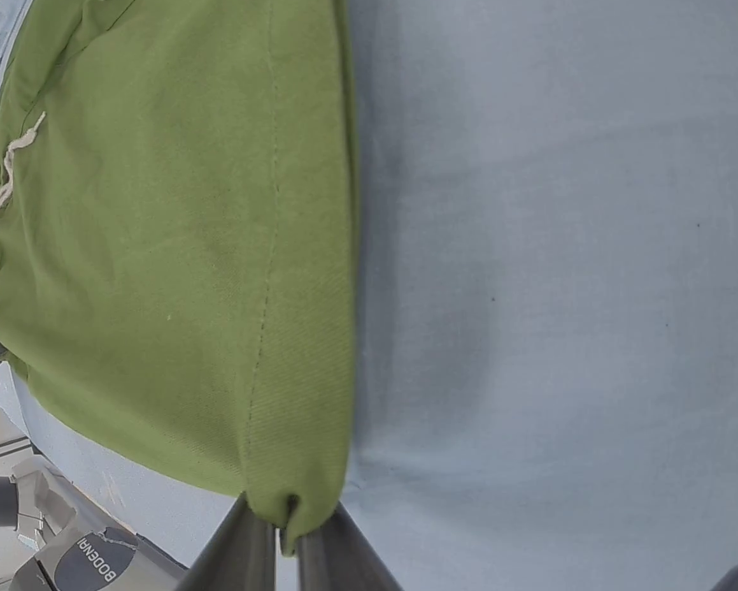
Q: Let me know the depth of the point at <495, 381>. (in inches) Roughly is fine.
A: ~3 inches
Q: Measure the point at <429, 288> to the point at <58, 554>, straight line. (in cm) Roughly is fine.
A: ~34 centimeters
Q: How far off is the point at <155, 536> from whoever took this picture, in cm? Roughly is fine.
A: ~16 centimeters
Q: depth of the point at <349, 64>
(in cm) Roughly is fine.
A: ~8 centimeters
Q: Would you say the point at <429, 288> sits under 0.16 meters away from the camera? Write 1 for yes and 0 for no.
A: 1
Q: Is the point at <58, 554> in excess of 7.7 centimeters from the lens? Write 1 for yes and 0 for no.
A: 1
